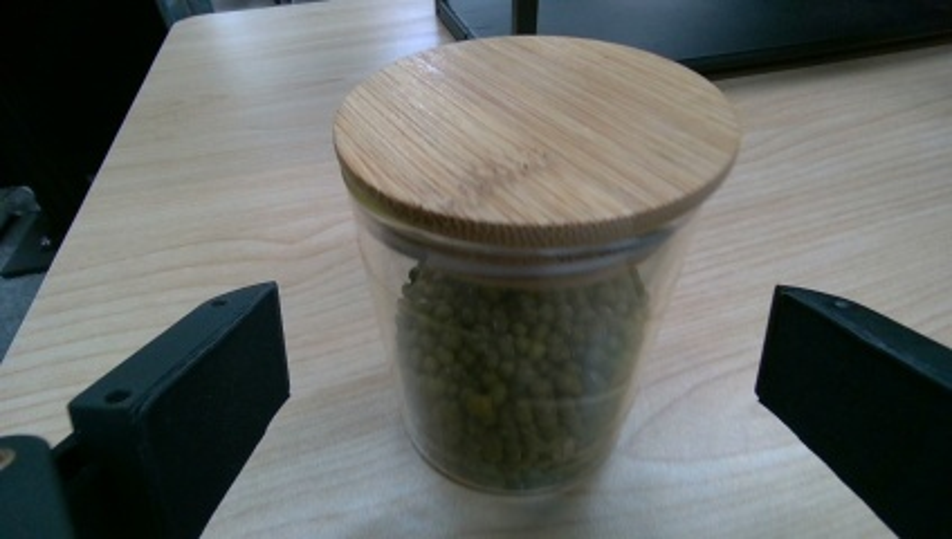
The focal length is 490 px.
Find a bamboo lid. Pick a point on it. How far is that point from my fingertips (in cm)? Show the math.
Where the fingertips would meet: pixel (520, 297), depth ≈ 11.2 cm
Bamboo lid: pixel (524, 140), depth ≈ 7.4 cm
Ahead = object depth - fingertip depth = 7.4 - 11.2 = -3.8 cm
Right of the fingertips ≈ -0.3 cm
Down from the fingertips ≈ -2.6 cm
Total distance = sqrt(ahead^2 + right^2 + down^2) = sqrt((-3.8)^2 + (-0.3)^2 + (-2.6)^2) = 4.6 cm
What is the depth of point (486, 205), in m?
0.063
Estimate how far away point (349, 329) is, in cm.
16.1
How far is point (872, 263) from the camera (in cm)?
17.6
